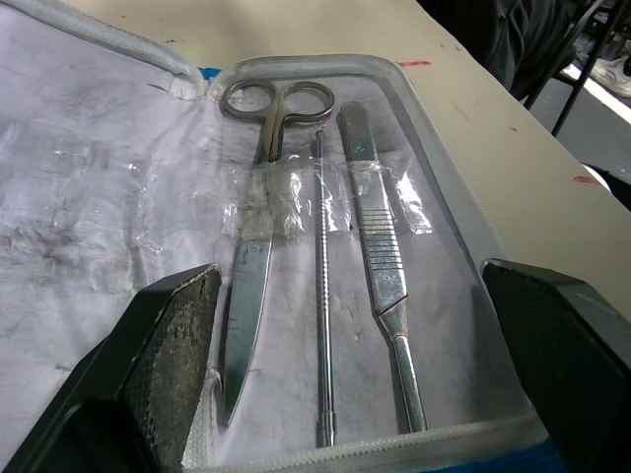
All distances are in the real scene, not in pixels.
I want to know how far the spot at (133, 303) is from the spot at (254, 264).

Roughly 39 millimetres.

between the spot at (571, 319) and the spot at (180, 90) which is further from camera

The spot at (180, 90).

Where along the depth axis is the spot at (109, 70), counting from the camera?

Roughly 146 millimetres.

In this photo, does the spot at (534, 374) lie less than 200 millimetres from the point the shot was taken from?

Yes.

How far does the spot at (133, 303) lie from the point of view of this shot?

Roughly 72 millimetres.

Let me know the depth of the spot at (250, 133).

Roughly 145 millimetres.

